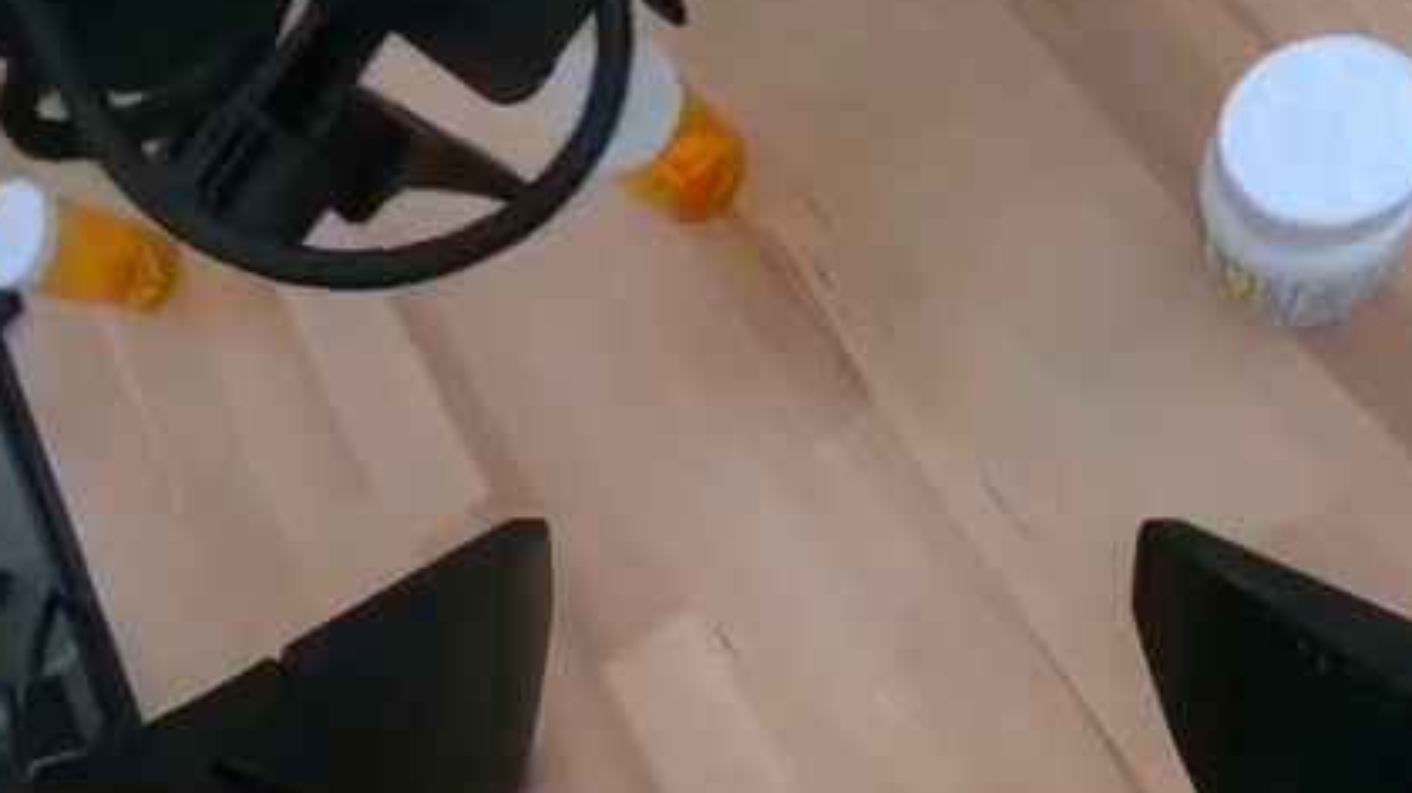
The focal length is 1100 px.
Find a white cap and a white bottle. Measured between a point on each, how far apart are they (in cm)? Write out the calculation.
White cap: at (15, 216), depth ≈ 43.8 cm
White bottle: at (1322, 149), depth ≈ 23.3 cm
Gap in the image plane ≈ 42.0 cm
Depth gap = 43.8 - 23.3 = 20.5 cm
Total distance = √(gap in the image plane² + depth gap²) = √(42.0² + 20.5²) = 46.7 cm
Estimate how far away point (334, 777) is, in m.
0.06
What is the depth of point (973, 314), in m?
0.35
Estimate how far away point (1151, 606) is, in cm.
10.5
